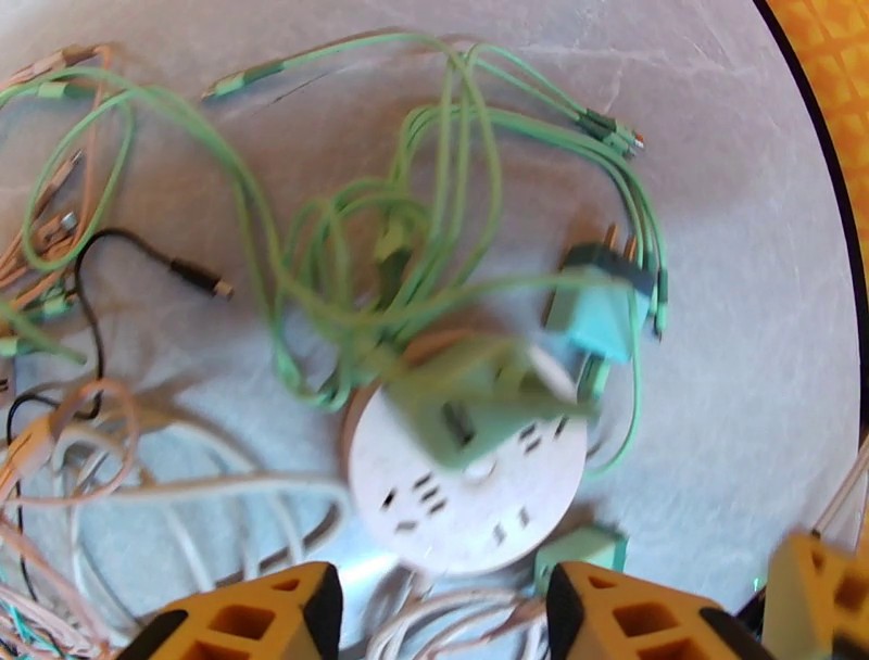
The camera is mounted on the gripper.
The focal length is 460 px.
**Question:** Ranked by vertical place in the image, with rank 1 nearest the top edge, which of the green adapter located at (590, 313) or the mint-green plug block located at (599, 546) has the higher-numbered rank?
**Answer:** The mint-green plug block.

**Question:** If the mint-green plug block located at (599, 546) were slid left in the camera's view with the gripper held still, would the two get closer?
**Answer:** Yes.

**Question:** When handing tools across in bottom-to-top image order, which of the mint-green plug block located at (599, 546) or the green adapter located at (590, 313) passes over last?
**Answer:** The green adapter.

